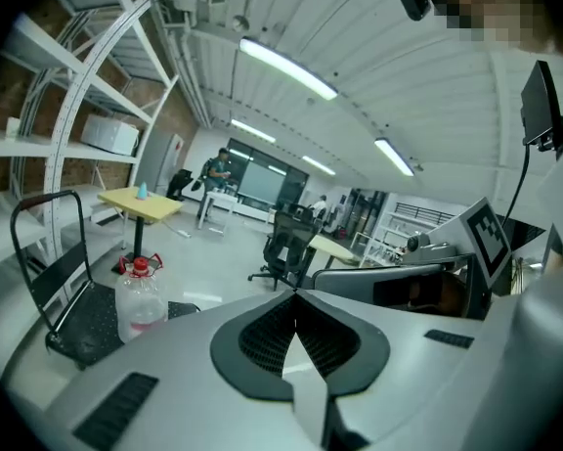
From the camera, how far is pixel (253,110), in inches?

Around 114.9 inches.

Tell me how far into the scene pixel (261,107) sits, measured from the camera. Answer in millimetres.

Around 2721 millimetres.

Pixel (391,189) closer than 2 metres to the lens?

No.

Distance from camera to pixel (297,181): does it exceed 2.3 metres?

Yes.

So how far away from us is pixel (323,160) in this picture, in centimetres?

Around 446.3 centimetres.

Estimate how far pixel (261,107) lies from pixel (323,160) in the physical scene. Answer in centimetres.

Around 258.1 centimetres.

